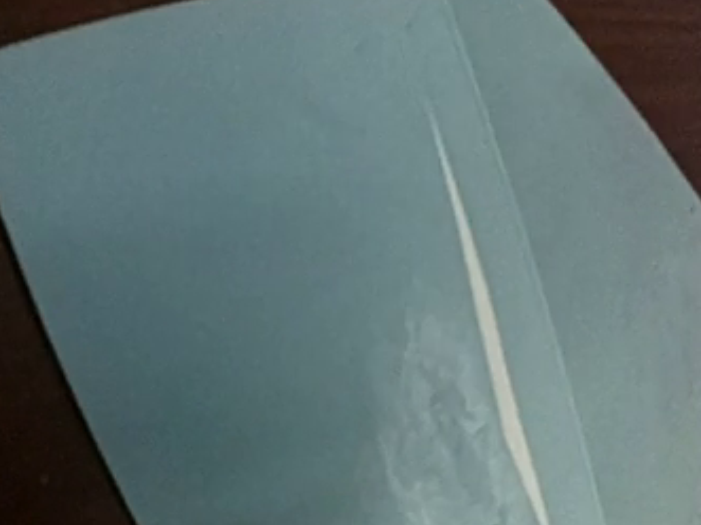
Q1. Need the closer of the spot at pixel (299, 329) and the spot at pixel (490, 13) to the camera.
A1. spot at pixel (299, 329)

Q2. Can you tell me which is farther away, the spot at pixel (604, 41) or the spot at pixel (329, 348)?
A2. spot at pixel (604, 41)

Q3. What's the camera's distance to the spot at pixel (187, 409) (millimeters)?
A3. 125

